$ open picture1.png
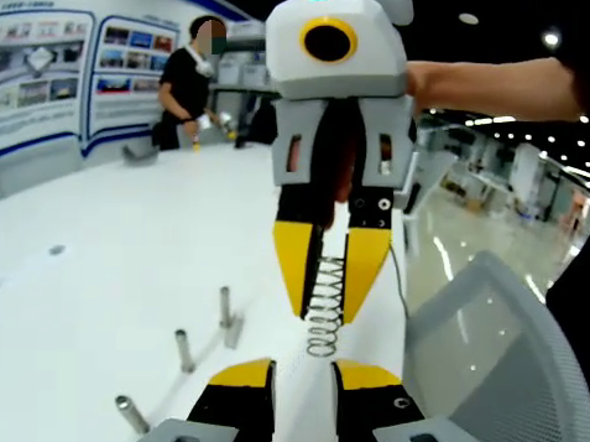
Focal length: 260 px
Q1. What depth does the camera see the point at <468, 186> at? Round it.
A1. 467 cm

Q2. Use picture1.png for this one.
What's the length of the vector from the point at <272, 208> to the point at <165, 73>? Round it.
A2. 118 cm

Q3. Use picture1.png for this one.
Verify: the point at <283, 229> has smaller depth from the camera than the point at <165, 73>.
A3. yes

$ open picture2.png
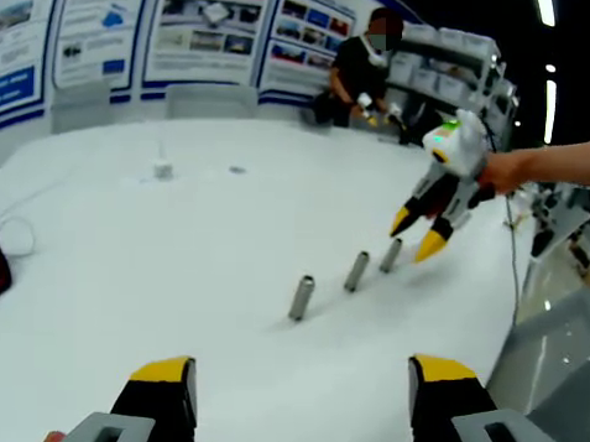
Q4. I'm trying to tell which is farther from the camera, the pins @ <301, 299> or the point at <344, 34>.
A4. the point at <344, 34>

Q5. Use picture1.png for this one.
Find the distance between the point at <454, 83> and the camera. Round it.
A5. 19 cm

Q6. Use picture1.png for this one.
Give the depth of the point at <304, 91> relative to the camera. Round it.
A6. 14 cm

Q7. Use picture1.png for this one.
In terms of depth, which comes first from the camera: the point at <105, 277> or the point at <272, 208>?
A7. the point at <105, 277>

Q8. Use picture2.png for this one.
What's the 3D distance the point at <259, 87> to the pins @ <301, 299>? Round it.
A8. 235 cm

